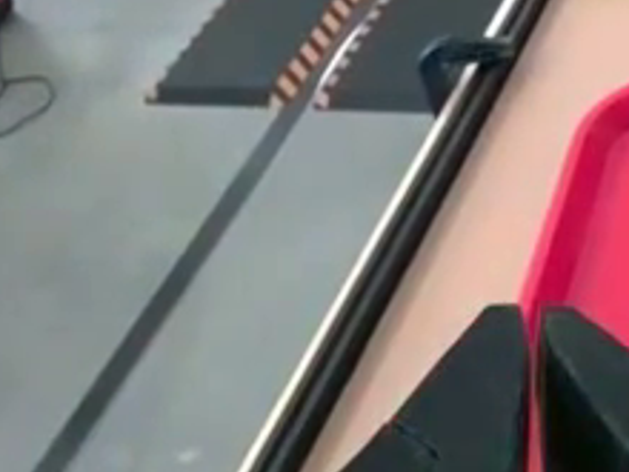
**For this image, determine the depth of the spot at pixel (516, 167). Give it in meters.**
0.67

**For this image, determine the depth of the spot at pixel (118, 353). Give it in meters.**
2.12

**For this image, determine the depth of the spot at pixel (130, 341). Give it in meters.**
2.14

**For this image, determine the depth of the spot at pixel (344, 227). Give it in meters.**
2.08

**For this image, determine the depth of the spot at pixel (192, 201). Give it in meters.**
2.38

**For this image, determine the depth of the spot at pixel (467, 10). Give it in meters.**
2.45

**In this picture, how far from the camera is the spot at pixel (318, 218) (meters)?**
2.14

